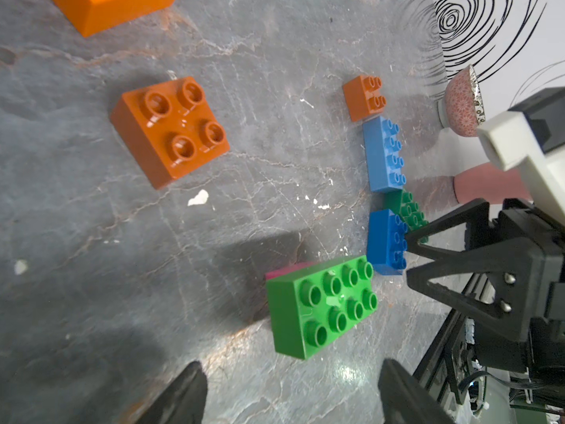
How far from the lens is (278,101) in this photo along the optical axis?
17.8 centimetres

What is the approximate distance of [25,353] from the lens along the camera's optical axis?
0.080m

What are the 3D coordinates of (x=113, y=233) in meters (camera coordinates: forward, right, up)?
(0.101, -0.063, -0.008)

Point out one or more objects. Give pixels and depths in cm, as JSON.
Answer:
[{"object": "small brown brick", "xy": [364, 96], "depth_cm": 23.0}, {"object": "green oblong brick", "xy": [319, 305], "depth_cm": 11.8}, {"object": "brown square brick", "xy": [170, 131], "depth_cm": 10.3}]

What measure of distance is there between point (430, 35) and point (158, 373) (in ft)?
2.194

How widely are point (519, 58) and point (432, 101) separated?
0.251 m

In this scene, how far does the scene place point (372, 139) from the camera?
9.87 inches

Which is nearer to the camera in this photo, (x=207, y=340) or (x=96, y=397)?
(x=96, y=397)

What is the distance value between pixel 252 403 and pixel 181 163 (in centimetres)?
11.2

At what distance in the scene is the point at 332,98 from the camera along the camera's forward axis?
8.89 inches

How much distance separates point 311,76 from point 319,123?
35 millimetres

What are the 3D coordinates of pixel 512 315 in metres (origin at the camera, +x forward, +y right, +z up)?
(0.172, 0.156, -0.066)

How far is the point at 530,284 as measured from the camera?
15.8 centimetres

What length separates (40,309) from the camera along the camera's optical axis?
84 mm

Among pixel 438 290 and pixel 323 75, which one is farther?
pixel 323 75

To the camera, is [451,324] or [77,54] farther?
[451,324]

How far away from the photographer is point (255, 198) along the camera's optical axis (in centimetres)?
15.1

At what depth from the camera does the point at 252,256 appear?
143 mm
